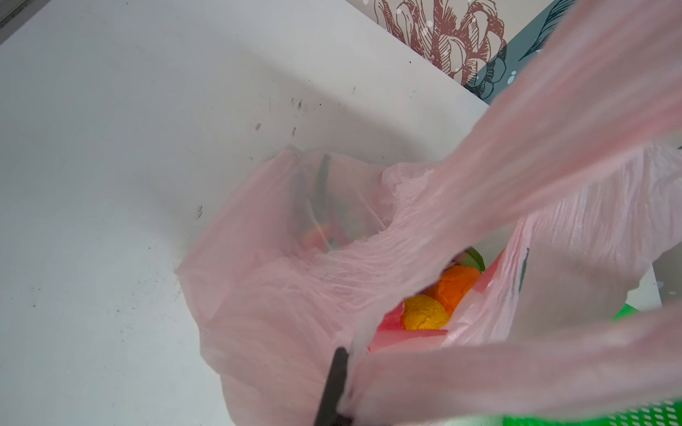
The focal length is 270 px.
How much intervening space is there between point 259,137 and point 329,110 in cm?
10.3

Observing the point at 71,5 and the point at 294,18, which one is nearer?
the point at 71,5

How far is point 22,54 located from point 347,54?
0.34m

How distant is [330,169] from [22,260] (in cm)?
26.2

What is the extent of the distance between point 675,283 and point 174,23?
1096 mm

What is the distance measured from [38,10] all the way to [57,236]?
201 millimetres

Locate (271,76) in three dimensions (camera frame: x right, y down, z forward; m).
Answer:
(-0.085, -0.156, 0.333)

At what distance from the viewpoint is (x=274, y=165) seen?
300 millimetres

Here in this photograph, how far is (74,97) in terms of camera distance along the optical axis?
24.4cm

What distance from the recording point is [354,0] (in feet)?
1.44

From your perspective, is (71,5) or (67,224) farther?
(71,5)

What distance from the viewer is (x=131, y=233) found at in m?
0.24

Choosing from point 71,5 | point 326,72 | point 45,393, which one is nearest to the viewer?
point 45,393

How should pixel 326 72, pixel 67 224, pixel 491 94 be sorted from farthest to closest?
pixel 491 94, pixel 326 72, pixel 67 224

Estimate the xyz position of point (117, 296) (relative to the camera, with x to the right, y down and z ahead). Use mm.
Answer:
(-174, 60, 222)

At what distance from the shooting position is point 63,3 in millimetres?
259

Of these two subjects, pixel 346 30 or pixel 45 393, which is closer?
pixel 45 393

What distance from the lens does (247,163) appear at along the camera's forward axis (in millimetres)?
292

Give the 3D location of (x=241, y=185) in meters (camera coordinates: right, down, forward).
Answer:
(-0.101, -0.027, 0.284)

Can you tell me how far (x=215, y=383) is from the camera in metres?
0.23

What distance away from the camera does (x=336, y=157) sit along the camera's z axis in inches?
13.32

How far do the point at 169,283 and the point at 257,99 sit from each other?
7.92 inches

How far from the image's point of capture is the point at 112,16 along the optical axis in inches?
10.81
